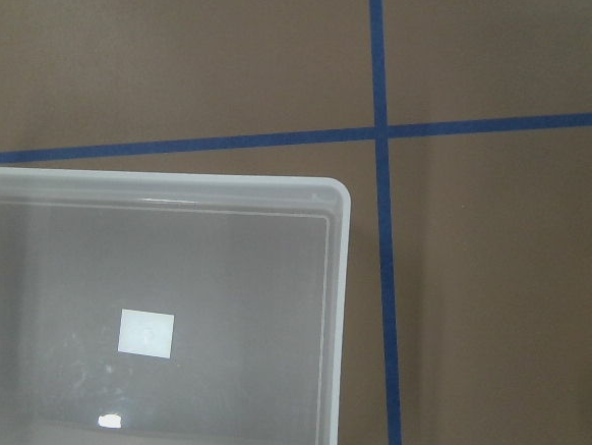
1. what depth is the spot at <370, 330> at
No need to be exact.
Close to 0.37 metres.
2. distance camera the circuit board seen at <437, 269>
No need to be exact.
I don't see any circuit board in this image.
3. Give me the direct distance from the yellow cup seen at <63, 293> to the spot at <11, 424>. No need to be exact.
No yellow cup in view, so I can't say.
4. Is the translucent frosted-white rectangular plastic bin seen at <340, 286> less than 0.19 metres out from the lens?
no
